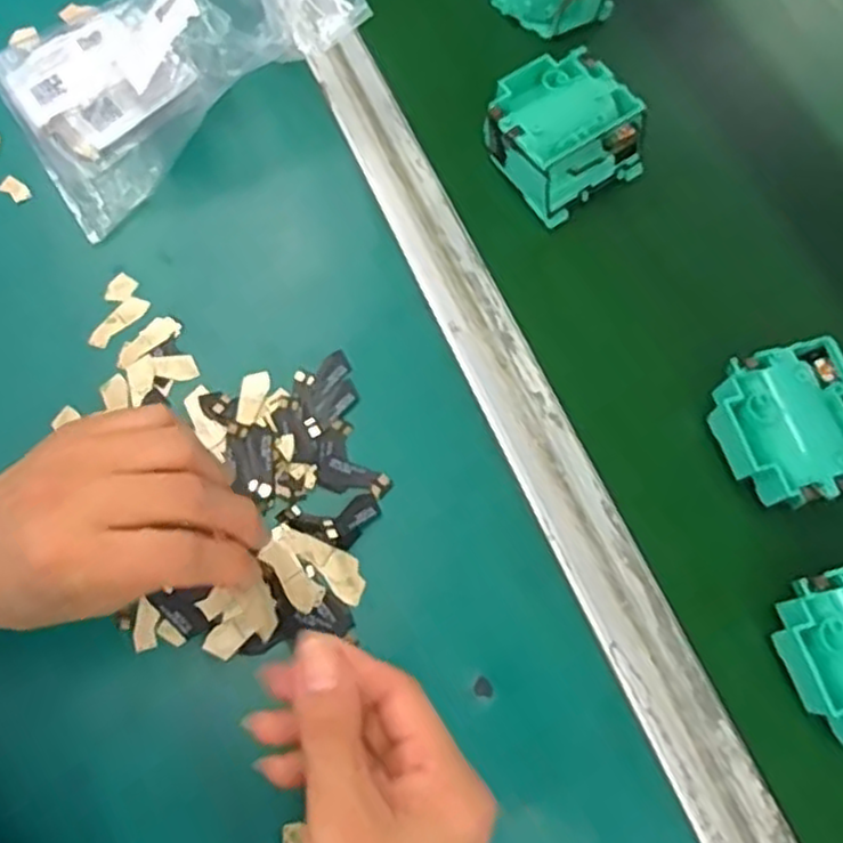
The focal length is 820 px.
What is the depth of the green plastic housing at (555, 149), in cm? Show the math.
Endpoints: (499, 171), (630, 90)
Real span ≈ 8.9 cm
Span in pixels = √((630 − 499)² + (171 − 90)²) = 154 px
Distance = focal length × real span / span in pixels = 820 × 8.9 / 154 = 47.4 cm
